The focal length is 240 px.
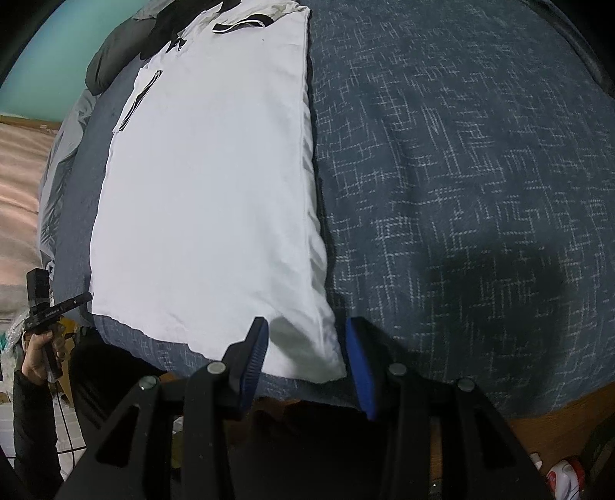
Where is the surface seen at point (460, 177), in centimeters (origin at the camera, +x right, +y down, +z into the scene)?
(9.1, -5.1, 11.2)

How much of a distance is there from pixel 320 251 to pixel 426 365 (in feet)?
0.30

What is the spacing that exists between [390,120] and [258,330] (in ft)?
0.51

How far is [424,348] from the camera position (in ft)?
0.37

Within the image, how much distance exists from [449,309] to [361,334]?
0.172ft

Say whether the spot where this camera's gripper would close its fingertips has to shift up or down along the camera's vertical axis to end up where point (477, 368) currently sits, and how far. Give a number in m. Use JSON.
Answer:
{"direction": "down", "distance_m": 0.023}

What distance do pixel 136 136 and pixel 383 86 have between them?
1.266 feet

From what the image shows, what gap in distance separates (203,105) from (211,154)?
91 mm

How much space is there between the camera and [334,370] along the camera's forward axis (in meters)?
0.13

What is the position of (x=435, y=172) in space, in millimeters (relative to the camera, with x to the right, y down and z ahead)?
(77, -54, 119)

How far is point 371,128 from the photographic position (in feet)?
0.46

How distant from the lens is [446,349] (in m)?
0.11

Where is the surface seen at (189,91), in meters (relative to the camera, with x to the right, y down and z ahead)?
(-0.161, -0.236, 0.232)

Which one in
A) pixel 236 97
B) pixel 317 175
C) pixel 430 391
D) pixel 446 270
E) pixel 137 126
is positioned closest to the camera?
pixel 430 391

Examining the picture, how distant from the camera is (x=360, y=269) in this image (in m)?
0.14

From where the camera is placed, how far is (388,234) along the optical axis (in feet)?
0.42

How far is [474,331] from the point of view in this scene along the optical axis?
0.10m

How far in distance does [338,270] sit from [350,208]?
39mm

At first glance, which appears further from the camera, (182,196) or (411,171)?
(182,196)

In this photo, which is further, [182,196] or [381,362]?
[182,196]

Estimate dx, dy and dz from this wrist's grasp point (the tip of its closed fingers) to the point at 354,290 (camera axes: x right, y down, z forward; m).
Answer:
(0.027, -0.020, 0.006)

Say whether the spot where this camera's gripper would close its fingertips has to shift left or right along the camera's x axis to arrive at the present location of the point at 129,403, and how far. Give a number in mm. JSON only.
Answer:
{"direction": "left", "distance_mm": 62}

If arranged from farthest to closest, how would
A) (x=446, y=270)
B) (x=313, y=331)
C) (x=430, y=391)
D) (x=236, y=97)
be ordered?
(x=236, y=97) > (x=313, y=331) > (x=446, y=270) > (x=430, y=391)

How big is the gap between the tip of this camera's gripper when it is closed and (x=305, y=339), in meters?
0.01

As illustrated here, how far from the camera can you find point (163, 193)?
0.721ft

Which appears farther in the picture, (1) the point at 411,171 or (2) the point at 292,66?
(2) the point at 292,66

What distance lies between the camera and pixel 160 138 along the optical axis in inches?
9.56
